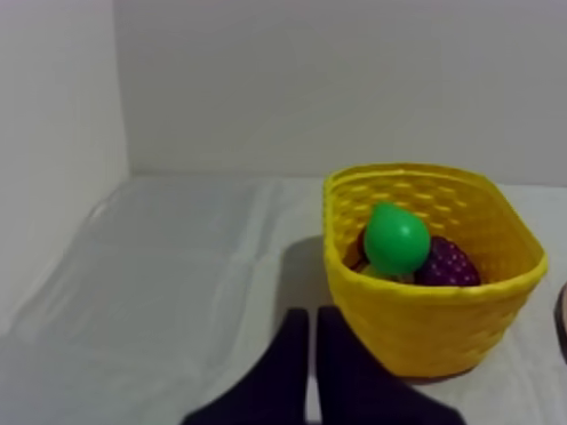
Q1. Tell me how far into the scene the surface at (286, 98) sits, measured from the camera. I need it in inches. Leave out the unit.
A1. 26.1

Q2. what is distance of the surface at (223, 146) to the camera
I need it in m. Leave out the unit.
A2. 0.709

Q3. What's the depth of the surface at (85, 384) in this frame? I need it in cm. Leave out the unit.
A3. 35.3

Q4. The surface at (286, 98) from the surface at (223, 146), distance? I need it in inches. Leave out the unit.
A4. 5.1

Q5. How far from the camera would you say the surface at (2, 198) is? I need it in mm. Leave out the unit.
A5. 416

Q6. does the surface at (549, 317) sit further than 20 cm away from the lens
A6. Yes

